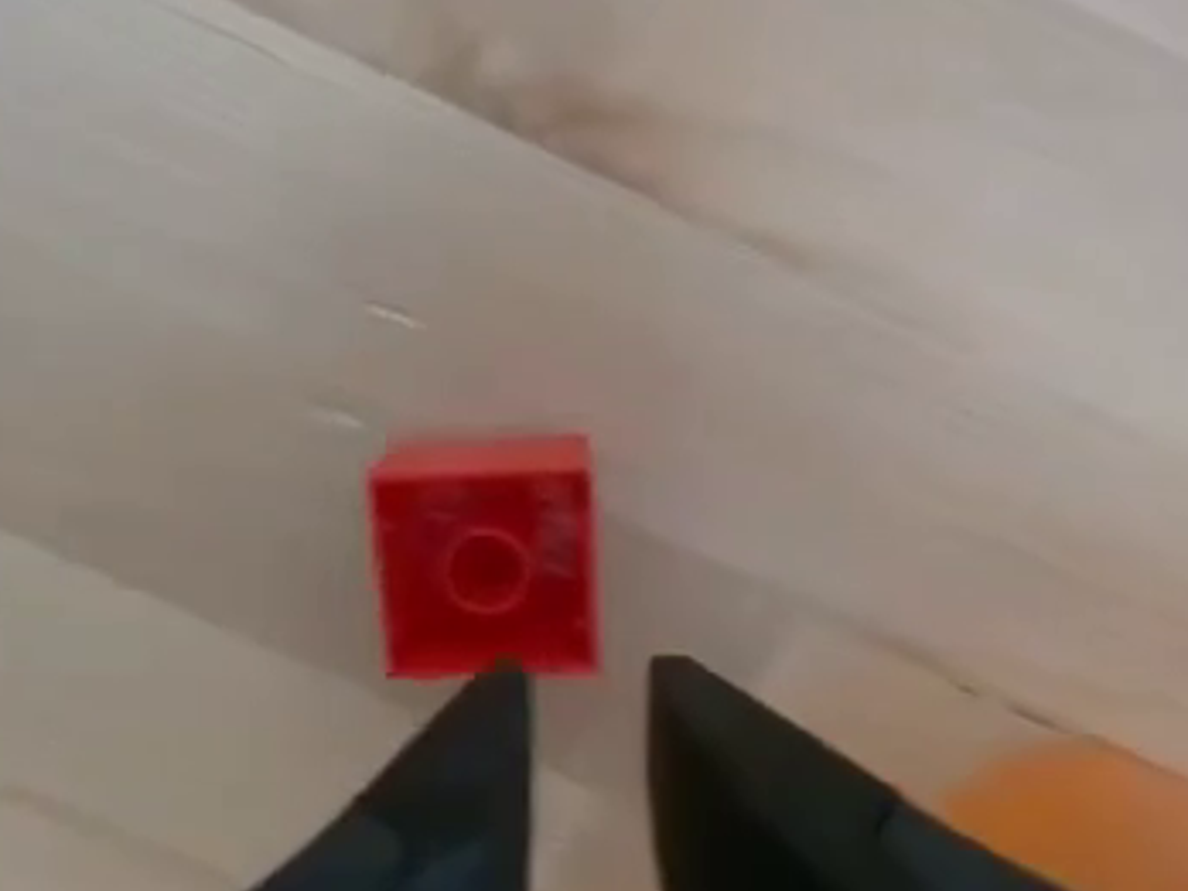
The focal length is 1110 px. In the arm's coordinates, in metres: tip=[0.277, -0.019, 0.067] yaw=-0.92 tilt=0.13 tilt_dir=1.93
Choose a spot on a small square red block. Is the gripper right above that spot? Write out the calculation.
Small square red block: at (483, 503)
Spot straight below the gripper: (623, 494)
Gap right in the image ≈ -0.020 m
Gap up in the image ≈ 0.005 m
Image right, in the arm's axes = (cos(yaw), sin(yaw)) = (cos(-0.92), sin(-0.92)) = (0.606, -0.796)
Image up, in the arm's axes = (-sin(yaw), cos(yaw)) = (0.796, 0.606)
Move = gap right × image right + gap up × image up = -0.020 × (0.606, -0.796) + 0.005 × (0.796, 0.606) = (-0.008, 0.019) m
Goal = tip + move = (0.277, -0.019) + (-0.008, 0.019) = (0.269, 0.000) m
Distance to move = √((-0.008)² + 0.019²) = 0.021 m
Lined up (within 0.02 m)? 0.021 ≥ 0.02, so no
